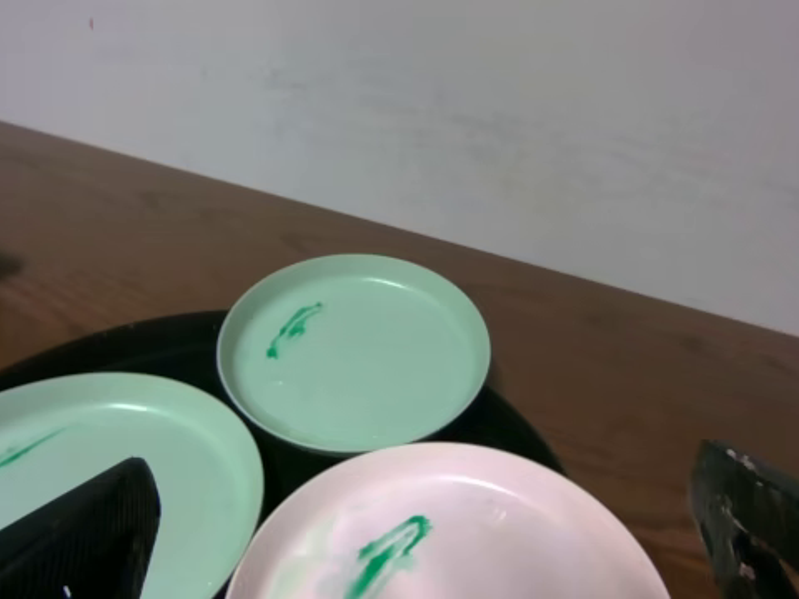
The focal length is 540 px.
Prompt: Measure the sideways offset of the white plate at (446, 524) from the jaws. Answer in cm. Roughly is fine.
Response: right 2

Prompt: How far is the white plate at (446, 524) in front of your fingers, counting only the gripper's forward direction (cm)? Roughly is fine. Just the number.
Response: 13

